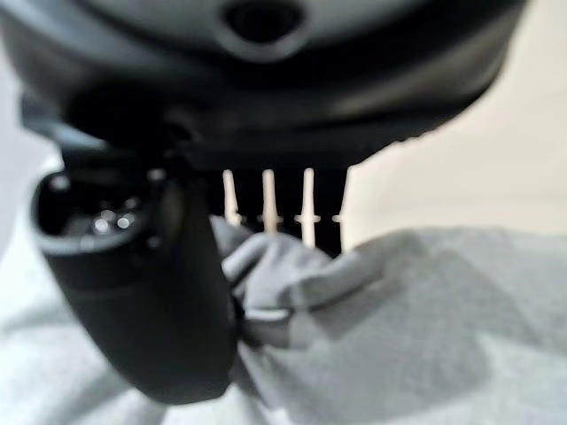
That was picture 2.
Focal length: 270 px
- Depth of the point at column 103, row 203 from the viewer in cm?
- about 5.8 cm
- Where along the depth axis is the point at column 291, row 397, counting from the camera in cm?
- about 9.6 cm
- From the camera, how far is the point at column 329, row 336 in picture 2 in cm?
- about 10.0 cm
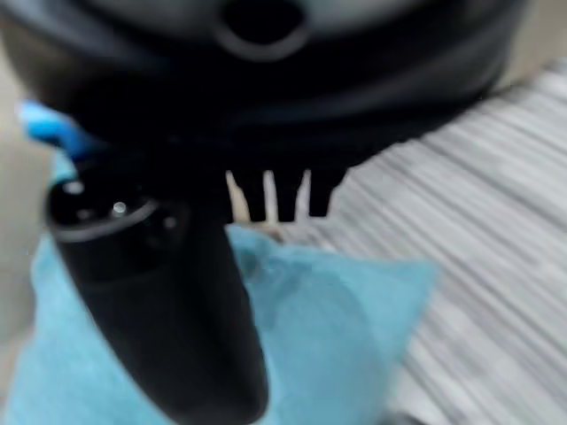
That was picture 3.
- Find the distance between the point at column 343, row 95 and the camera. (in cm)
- about 5.1 cm
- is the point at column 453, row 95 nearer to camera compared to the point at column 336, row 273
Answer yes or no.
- yes
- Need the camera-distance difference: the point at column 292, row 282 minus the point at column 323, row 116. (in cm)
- about 16.0 cm
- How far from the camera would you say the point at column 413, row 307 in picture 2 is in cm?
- about 10.3 cm
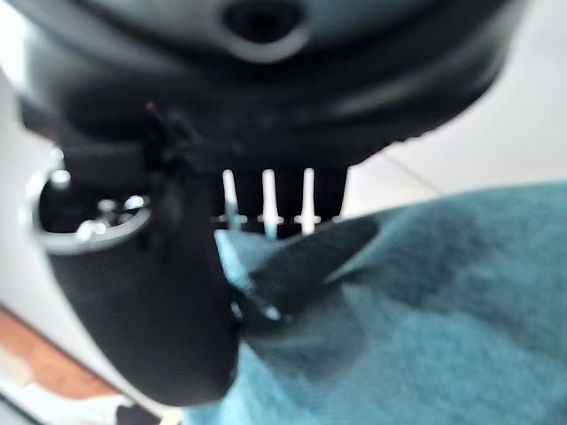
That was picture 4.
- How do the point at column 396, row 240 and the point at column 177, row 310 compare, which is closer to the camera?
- the point at column 177, row 310
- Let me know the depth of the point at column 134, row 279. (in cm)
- about 5.7 cm
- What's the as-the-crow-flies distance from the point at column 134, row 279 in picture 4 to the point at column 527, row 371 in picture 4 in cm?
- about 10.5 cm
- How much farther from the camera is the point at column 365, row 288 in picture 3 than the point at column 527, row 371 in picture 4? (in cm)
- 15.3 cm
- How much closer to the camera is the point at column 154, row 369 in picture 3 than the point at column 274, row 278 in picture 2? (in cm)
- 4.0 cm
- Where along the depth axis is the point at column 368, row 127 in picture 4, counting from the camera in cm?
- about 6.0 cm
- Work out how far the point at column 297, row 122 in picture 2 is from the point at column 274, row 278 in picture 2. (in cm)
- about 6.8 cm
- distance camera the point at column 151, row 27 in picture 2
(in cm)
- about 4.1 cm
